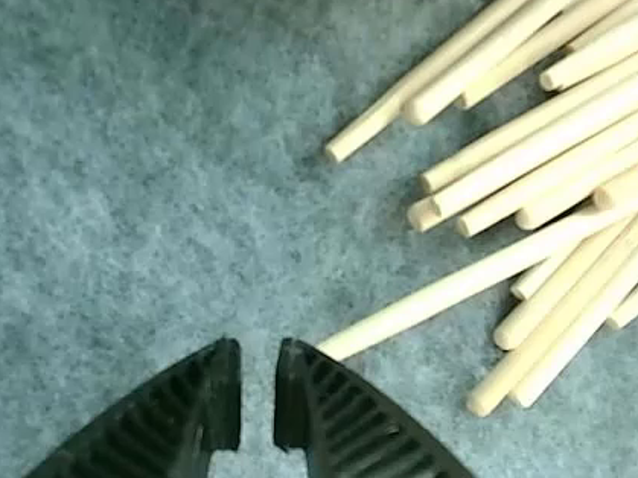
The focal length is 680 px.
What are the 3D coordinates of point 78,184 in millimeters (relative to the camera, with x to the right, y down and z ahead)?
(-43, -10, 122)

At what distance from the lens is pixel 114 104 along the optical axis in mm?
123

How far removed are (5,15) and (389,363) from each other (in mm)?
99

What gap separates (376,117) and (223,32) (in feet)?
0.112

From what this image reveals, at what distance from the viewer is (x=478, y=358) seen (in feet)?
0.500

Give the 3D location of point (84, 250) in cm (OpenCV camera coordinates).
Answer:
(-4.3, 0.2, 12.3)

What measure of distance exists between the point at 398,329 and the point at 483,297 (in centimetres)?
2.4

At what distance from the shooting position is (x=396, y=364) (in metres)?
0.146

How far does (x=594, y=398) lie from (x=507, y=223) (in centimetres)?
4.8

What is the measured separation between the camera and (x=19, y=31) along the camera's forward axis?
11.7cm

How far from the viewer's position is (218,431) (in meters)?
0.113

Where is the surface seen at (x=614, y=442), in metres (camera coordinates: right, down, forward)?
(0.069, 0.048, 0.167)

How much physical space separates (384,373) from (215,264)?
0.043m

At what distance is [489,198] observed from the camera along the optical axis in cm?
14.4

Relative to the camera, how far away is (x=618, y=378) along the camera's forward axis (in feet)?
0.546

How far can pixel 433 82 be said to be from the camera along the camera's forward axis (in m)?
0.136

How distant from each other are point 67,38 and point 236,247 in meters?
0.049

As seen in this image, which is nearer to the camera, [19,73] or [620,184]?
[19,73]

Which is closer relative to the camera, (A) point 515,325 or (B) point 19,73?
(B) point 19,73

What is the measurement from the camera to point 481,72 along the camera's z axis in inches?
5.49
